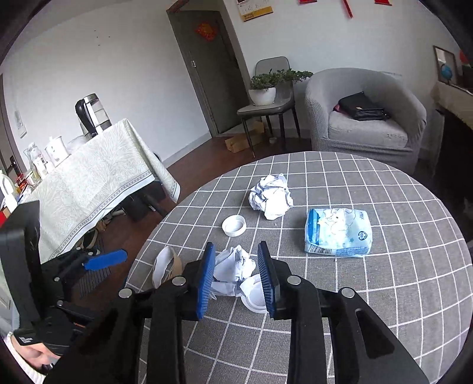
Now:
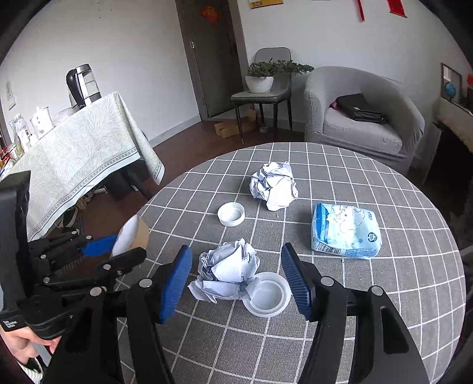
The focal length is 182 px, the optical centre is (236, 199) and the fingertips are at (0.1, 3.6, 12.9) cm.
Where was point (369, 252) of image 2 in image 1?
[360, 250]
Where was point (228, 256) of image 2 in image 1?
[224, 259]
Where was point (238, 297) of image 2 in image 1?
[234, 294]
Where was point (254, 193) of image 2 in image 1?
[253, 205]
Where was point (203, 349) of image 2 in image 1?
[208, 342]
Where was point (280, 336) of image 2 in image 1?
[275, 330]
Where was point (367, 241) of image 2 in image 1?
[358, 240]
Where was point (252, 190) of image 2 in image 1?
[251, 203]
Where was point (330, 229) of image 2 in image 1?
[321, 232]
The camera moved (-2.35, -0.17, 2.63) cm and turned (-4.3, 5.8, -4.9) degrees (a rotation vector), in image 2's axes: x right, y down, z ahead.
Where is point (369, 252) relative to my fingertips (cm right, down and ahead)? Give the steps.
In image 1: (360, 250)
Lens distortion: too large to triangulate
Estimated depth ≈ 13.3 cm
Right of the camera ≈ 12.7 cm
Down from the camera ≈ 5.1 cm
Offset = (right, down, depth) - fingertips = (12.7, 5.1, 13.3) - (0.1, 3.6, 12.9) = (12.6, 1.5, 0.4) cm
Between the fingers? no
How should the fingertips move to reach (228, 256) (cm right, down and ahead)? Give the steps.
In image 1: (224, 259)
Lens distortion: small
Corrected for the turn = (224, 259) rotated by (4.3, -5.8, 4.9) degrees = (201, 243)
Shift in x = 201 - 228 = -27 px
Pixels from centre = 201 - 236 = -35 px
Depth = (focal length · move right - pixels from centre · move ahead) / shift = (182 · (-2.35) - (-35) · 2.63) / (-27) = (-427.7 - (-92.05)) / (-27) = -335.65 / (-27) = 12.4 cm
Right of the camera = (x - centre x) · depth / focal length = (228 - 236) · 12.4 / 182 = -0.5 cm
Down from the camera = (y - centre y) · depth / focal length = (256 - 199) · 12.4 / 182 = 3.9 cm
Offset = (right, down, depth) - fingertips = (-0.5, 3.9, 12.4) - (0.1, 3.6, 12.9) = (-0.6, 0.3, -0.5) cm
Between the fingers? yes
